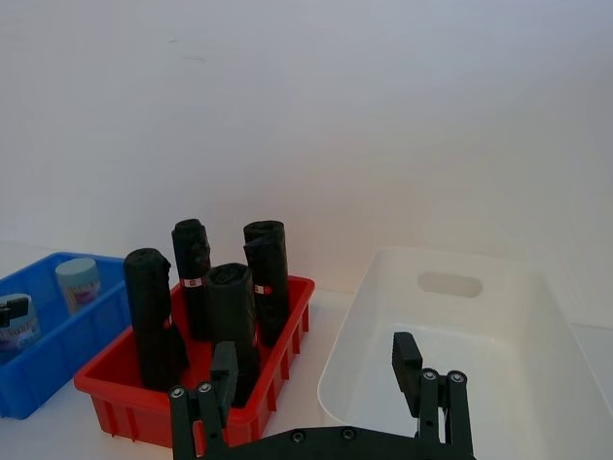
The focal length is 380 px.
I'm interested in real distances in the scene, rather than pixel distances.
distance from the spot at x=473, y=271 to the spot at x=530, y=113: 20 centimetres
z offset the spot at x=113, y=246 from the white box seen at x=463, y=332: 22 centimetres
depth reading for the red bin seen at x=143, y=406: 33 centimetres
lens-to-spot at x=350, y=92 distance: 50 centimetres
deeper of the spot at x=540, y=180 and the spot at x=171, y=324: the spot at x=540, y=180
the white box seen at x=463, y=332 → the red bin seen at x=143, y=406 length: 38 centimetres
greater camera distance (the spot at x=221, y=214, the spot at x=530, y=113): the spot at x=221, y=214
